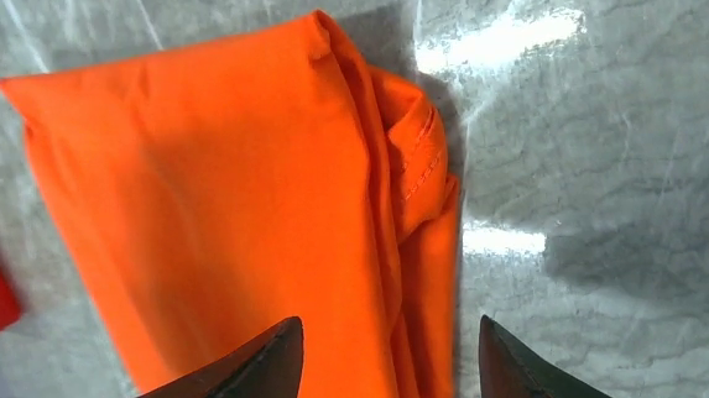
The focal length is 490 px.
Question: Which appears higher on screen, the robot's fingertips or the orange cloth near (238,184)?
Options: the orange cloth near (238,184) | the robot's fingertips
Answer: the orange cloth near (238,184)

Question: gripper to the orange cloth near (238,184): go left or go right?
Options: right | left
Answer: left

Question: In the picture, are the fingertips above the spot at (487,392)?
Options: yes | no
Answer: yes

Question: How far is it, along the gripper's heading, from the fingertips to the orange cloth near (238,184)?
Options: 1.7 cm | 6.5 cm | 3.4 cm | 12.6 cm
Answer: 6.5 cm

